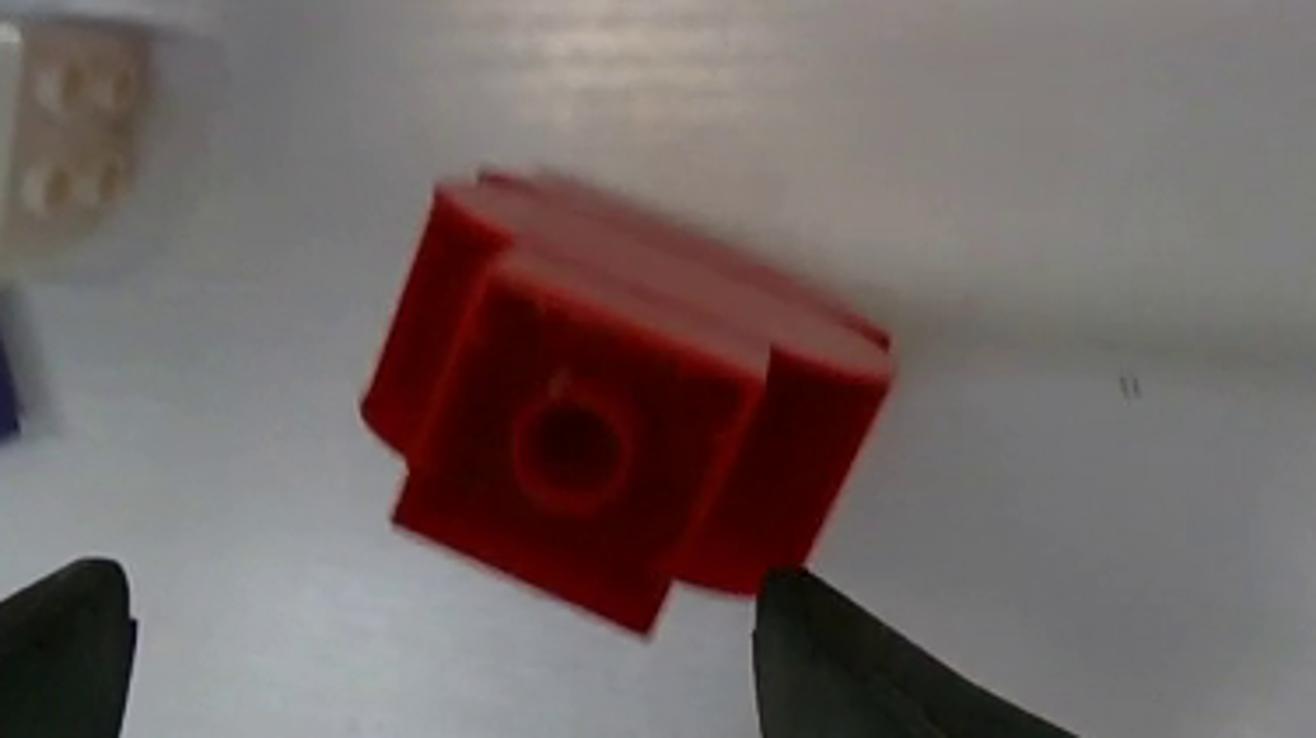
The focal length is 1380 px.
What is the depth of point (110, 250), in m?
0.240
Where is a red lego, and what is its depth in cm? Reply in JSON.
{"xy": [617, 407], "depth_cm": 14.3}
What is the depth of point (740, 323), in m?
0.164
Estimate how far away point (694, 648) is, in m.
0.231
